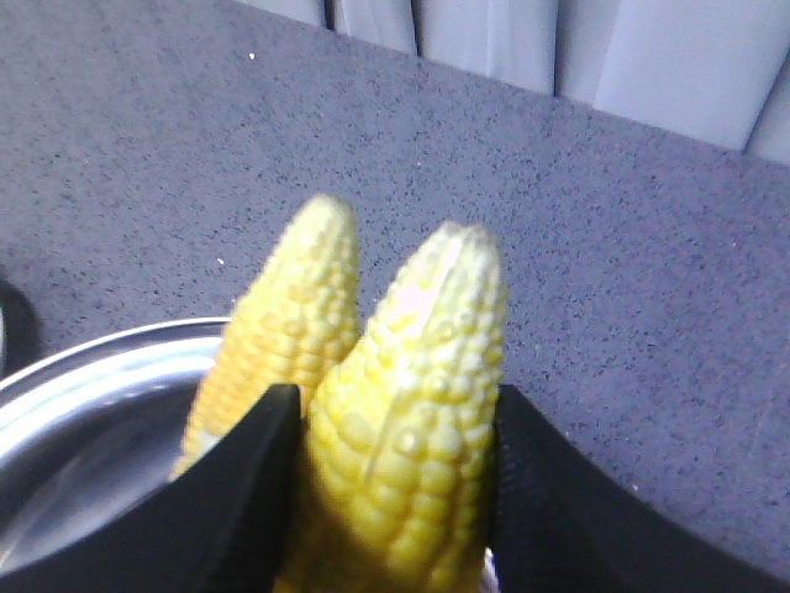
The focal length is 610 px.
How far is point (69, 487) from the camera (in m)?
0.229
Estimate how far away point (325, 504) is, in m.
0.099
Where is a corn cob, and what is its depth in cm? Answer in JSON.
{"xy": [396, 457], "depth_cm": 9.6}
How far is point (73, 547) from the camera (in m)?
0.065
